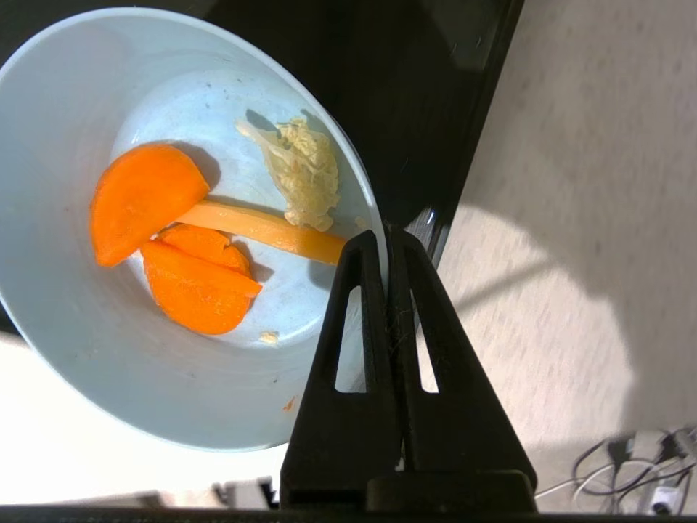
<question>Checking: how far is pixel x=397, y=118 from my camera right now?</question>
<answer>Maybe 21 cm.</answer>
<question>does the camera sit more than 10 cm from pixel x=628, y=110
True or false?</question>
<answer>true</answer>
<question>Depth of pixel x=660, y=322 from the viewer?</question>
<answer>I'd estimate 23 cm.</answer>
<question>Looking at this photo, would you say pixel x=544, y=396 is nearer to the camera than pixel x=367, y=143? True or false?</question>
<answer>false</answer>
